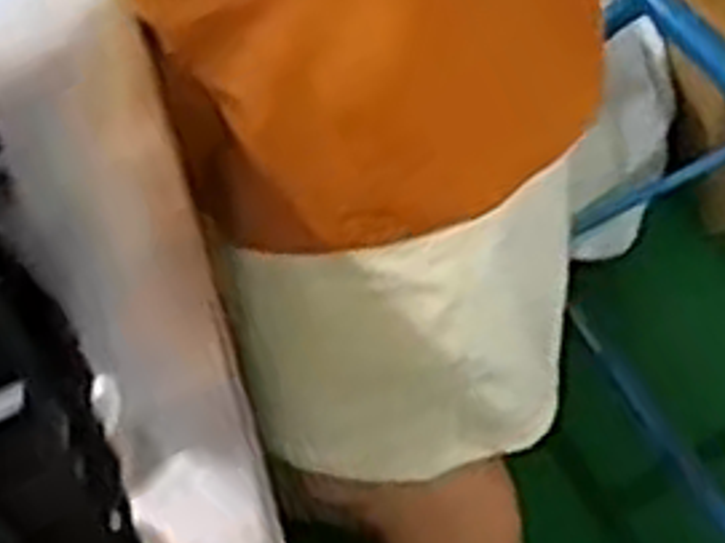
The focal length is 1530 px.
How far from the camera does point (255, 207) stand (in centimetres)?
76.9

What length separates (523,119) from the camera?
760 millimetres

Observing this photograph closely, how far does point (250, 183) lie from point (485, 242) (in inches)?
5.03

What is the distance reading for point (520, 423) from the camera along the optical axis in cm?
90.9

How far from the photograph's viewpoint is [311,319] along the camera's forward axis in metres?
0.828

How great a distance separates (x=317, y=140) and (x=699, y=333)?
89.1 cm

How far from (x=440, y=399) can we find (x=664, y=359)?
73.1 cm

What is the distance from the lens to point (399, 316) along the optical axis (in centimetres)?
81.0

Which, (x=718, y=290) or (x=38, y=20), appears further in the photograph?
(x=718, y=290)

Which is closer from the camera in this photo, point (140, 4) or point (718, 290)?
point (140, 4)

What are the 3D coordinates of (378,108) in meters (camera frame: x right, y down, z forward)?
(0.008, -0.077, 0.726)

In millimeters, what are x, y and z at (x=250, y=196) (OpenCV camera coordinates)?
(-55, -37, 767)

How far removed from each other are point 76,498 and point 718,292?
3.805ft

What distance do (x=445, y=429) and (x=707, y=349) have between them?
71.8 centimetres

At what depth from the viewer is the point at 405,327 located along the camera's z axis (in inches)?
32.12

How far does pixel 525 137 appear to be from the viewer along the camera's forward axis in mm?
767

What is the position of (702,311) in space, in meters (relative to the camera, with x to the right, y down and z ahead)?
(0.343, 0.041, 1.536)

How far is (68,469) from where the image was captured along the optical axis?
0.456m

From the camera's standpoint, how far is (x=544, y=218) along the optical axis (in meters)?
0.840

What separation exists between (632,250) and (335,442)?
2.369ft
